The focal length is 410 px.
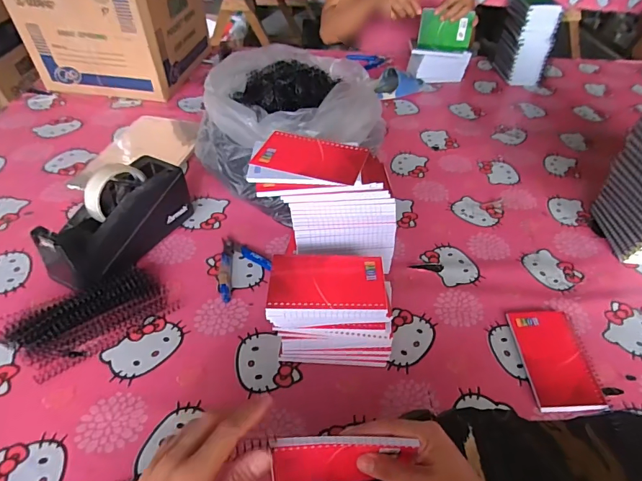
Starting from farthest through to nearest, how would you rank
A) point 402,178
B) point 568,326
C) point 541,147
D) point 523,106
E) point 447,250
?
point 523,106, point 541,147, point 402,178, point 447,250, point 568,326

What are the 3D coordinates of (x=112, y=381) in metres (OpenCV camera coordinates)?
(-0.235, 0.161, 0.493)

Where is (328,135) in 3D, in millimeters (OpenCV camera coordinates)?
(13, -145, 567)

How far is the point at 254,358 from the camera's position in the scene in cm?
50.7

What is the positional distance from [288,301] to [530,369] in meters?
0.311

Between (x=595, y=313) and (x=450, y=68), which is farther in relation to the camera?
(x=450, y=68)

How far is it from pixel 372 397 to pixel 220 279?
0.264 m

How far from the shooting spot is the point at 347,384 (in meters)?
0.484

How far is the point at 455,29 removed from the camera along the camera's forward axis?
103.3 centimetres

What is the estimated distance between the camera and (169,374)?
0.497 m

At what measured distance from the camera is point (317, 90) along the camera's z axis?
0.726 m

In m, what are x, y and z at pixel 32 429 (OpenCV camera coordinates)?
(-0.298, 0.197, 0.458)

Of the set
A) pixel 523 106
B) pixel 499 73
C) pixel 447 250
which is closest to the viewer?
pixel 447 250

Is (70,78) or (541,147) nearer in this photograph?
(541,147)

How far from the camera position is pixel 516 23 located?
1.018m

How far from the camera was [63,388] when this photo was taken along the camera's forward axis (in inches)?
19.18

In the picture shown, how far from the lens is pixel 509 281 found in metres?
0.589

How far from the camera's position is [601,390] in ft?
1.518

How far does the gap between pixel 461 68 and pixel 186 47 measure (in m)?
0.717

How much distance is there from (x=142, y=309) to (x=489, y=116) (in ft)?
2.799

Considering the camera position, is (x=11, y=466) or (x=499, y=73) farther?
(x=499, y=73)

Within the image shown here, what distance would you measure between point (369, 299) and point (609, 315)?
0.369 meters

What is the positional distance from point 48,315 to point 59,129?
1.745 feet
